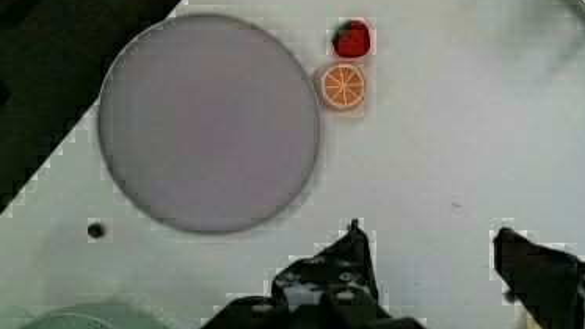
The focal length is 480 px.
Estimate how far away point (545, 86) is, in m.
0.536
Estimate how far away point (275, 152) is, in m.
0.514
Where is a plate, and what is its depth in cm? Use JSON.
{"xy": [209, 122], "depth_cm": 50.9}
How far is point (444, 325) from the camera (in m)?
0.535
